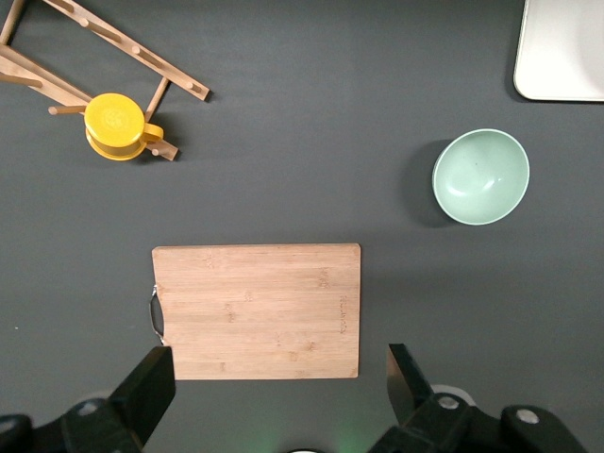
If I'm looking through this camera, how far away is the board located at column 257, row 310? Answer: 60.1 centimeters.
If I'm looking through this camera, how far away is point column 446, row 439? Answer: 8.6 centimeters.
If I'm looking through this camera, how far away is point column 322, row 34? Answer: 51.6 centimeters.
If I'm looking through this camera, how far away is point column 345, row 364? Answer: 62.6 centimeters.
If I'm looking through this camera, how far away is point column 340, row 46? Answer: 52.0 centimeters.
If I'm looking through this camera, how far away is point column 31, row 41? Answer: 51.9 centimeters.
